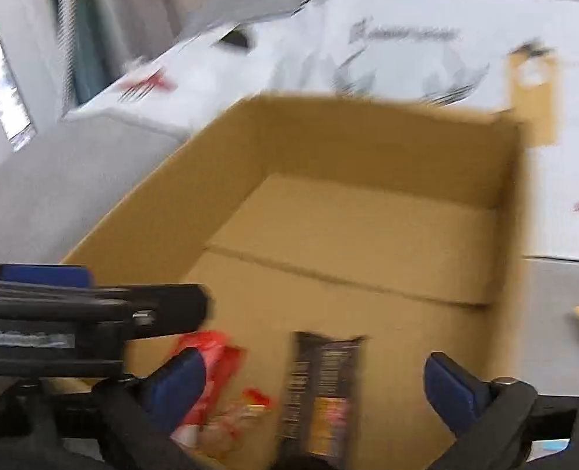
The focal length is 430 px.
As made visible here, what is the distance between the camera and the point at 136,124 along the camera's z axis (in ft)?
1.328

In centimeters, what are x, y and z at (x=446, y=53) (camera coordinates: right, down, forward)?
(17.6, -21.0, 44.7)

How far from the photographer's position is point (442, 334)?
29.8 cm

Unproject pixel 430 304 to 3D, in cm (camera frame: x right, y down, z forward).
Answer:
(10.8, 5.4, 32.1)

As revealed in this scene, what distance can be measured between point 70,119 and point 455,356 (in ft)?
1.429

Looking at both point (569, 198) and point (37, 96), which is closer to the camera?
point (569, 198)

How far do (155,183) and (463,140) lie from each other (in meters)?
0.266

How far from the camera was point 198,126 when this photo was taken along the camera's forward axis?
429 millimetres

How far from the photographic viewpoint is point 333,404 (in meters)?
0.253

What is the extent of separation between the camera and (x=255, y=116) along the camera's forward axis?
17.64 inches

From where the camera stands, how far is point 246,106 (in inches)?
17.17

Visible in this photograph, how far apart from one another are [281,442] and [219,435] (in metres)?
0.042

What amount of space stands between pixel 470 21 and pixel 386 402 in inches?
16.69

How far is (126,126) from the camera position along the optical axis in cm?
40.1

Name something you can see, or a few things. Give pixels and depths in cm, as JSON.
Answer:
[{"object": "open cardboard box", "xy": [378, 144], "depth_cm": 40.5}, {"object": "dark snack bar", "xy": [319, 400], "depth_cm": 25.7}]

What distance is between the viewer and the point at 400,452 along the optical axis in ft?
0.771

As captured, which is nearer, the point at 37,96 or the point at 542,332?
the point at 542,332

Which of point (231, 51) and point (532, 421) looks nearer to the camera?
point (532, 421)
